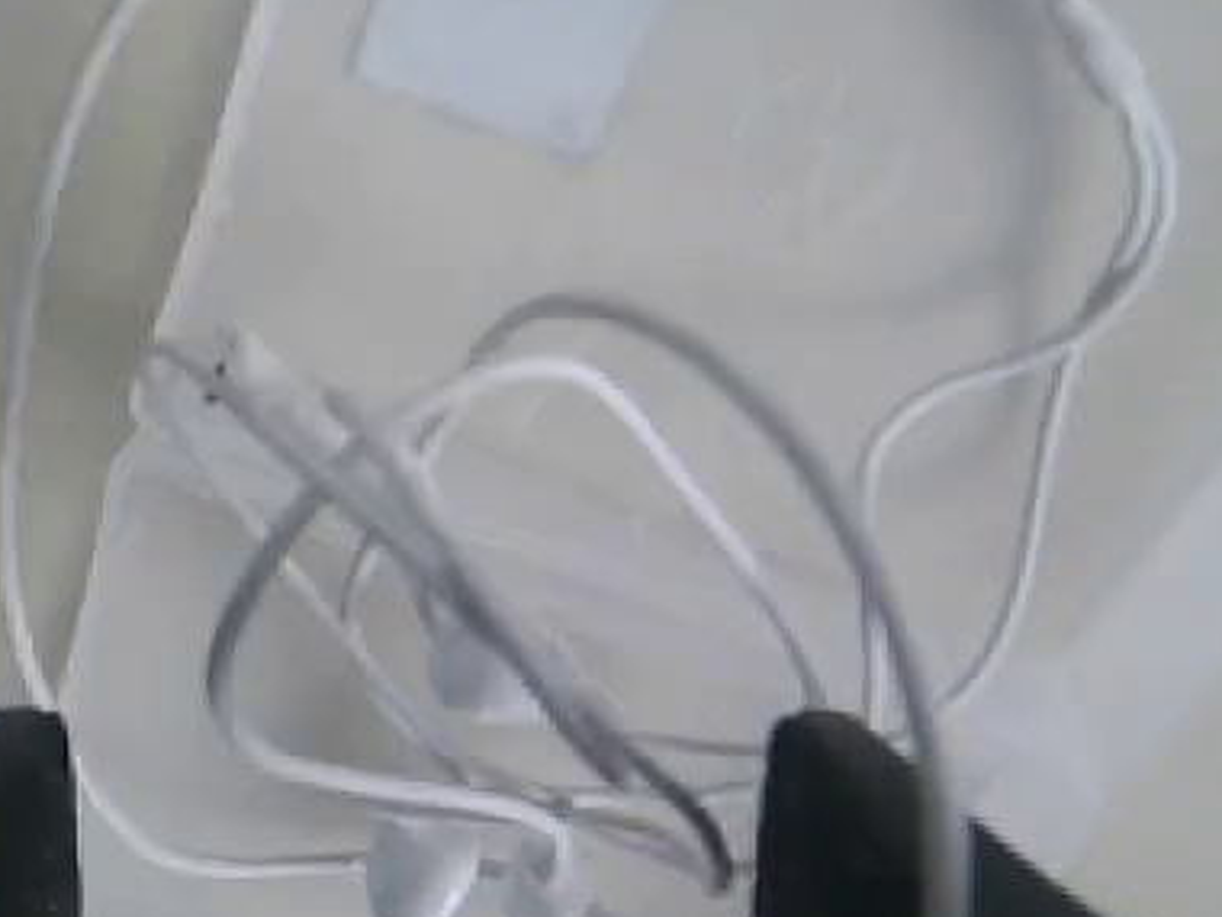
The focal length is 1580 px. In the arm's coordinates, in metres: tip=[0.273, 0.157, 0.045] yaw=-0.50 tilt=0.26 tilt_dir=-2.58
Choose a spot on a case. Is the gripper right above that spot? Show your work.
Case: pixel (902, 62)
Where the gripper would land: (477, 386)
Gap right in the picture ≈ 0.037 m
Gap up in the picture ≈ 0.038 m
Picture right, in the arm's axes = (cos(yaw), sin(yaw)) = (cos(-0.50), sin(-0.50)) = (0.878, -0.479)
Picture up, in the arm's axes = (-sin(yaw), cos(yaw)) = (0.479, 0.878)
Move = gap right × picture right + gap up × picture up = 0.037 × (0.878, -0.479) + 0.038 × (0.479, 0.878) = (0.051, 0.016) m
Goal = tip + move = (0.273, 0.157) + (0.051, 0.016) = (0.324, 0.173) m
Length of the move = √(0.051² + 0.016²) = 0.053 m
Lined up (within 0.02 m)? 0.053 ≥ 0.02, so no
